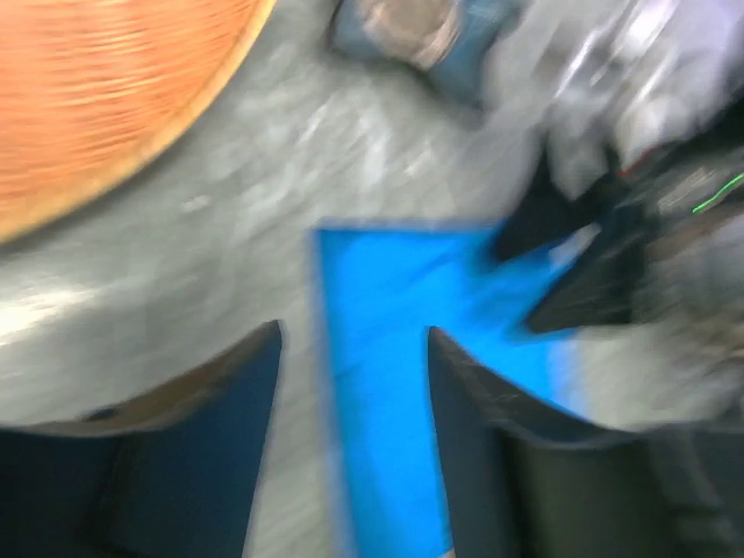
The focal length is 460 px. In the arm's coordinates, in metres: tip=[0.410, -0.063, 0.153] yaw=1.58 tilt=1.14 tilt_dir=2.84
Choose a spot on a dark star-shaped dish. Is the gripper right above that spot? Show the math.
Dark star-shaped dish: at (443, 37)
Where the gripper would land: (229, 343)
Offset right in the image ≈ 0.139 m
Offset up in the image ≈ 0.235 m
Image right, in the arm's axes = (cos(yaw), sin(yaw)) = (cos(1.58), sin(1.58)) = (-0.009, 1.000)
Image up, in the arm's axes = (-sin(yaw), cos(yaw)) = (-1.000, -0.009)
Move = offset right * image right + offset up * image up = 0.139 * (-0.009, 1.000) + 0.235 * (-1.000, -0.009) = (-0.236, 0.137) m
New position = tip + move = (0.410, -0.063) + (-0.236, 0.137) = (0.174, 0.074) m
Length of the move = sqrt((-0.236)^2 + 0.137^2) = 0.273 m
Lined up (within 0.02 m)? 0.273 >= 0.02, so no
